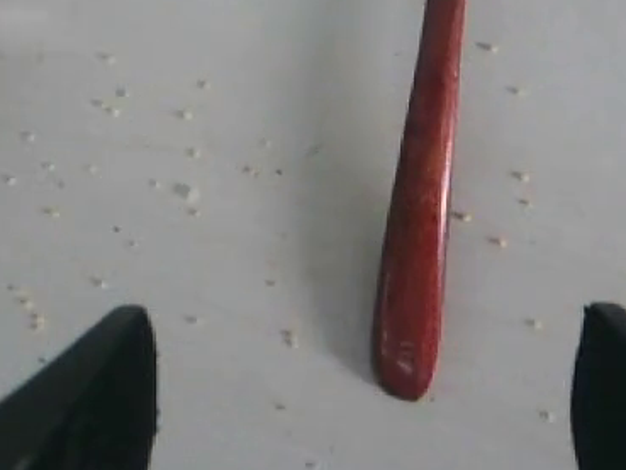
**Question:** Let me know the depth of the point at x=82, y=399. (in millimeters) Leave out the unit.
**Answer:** 92

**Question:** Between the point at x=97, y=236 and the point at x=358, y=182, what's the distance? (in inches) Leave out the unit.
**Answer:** 2.6

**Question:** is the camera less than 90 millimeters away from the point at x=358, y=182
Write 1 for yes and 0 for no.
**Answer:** 0

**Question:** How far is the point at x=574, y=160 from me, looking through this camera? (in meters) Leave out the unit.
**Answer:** 0.181

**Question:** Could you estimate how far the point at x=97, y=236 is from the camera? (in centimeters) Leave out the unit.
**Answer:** 21.0

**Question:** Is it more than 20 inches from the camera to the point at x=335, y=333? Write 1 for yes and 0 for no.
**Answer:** 0

